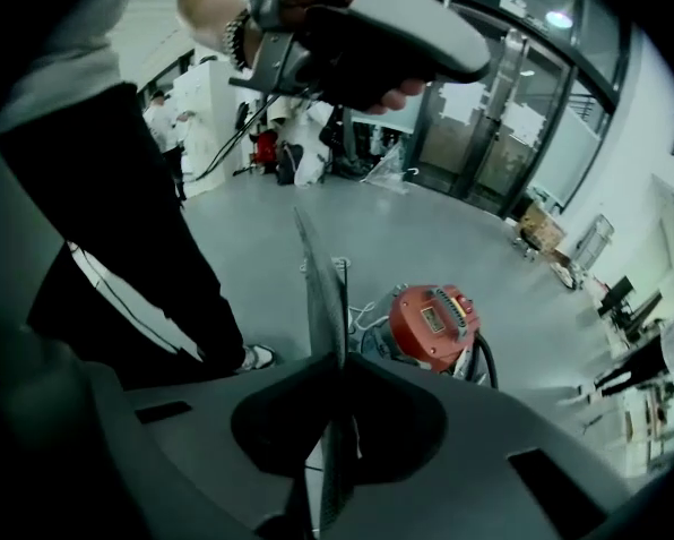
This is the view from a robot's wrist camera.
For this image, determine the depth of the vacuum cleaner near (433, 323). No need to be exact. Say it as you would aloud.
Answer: thirty-six centimetres
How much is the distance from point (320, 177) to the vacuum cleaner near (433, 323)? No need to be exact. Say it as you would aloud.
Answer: one hundred ninety-five centimetres
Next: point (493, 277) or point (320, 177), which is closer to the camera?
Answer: point (493, 277)
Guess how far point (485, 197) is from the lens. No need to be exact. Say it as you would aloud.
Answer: one hundred eighty-two centimetres
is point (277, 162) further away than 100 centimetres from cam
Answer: yes
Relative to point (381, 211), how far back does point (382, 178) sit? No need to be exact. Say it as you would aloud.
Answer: thirty-eight centimetres
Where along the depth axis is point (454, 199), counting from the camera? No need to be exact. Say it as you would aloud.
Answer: one hundred ninety-six centimetres
